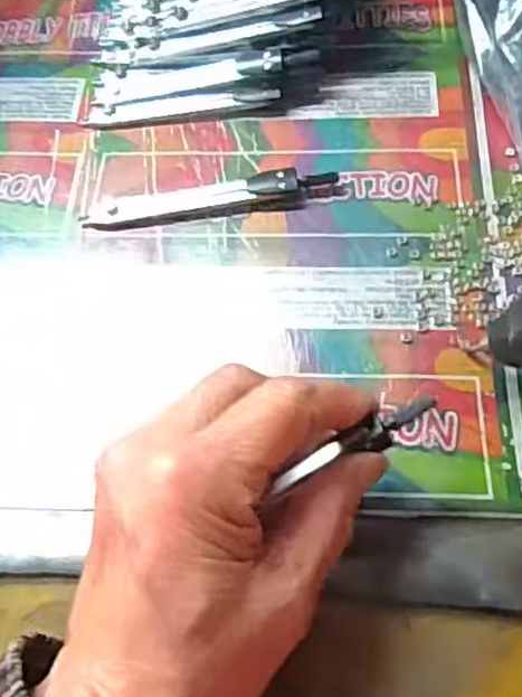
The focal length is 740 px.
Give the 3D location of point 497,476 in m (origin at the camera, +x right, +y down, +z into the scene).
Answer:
(0.086, 0.046, 0.271)

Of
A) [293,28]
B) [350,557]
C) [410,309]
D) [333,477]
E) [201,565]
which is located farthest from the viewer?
[293,28]

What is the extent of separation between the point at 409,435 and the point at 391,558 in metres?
0.046

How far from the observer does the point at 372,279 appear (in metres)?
0.311

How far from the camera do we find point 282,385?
0.215 metres

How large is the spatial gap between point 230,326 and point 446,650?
0.142m

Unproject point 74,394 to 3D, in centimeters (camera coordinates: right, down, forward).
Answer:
(-7.6, 1.8, 30.5)

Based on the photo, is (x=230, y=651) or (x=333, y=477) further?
(x=333, y=477)

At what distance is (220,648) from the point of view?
0.190 metres

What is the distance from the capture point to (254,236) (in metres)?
0.325

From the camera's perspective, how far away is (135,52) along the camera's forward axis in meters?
0.361

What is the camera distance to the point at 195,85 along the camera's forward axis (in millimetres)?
356

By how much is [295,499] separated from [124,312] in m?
0.134

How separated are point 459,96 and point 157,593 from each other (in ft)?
0.895

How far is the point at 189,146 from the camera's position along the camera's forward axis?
35.1 cm

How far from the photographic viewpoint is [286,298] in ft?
1.023

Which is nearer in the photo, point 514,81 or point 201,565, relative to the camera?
point 201,565

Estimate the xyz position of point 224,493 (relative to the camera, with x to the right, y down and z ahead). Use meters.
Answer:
(-0.009, 0.036, 0.191)

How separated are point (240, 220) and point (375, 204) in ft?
0.200

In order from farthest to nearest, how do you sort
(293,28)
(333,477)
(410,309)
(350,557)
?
(293,28), (410,309), (350,557), (333,477)

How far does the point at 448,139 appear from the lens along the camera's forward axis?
0.341 m

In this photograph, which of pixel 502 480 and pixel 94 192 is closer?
pixel 502 480

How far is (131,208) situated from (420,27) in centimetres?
18.0
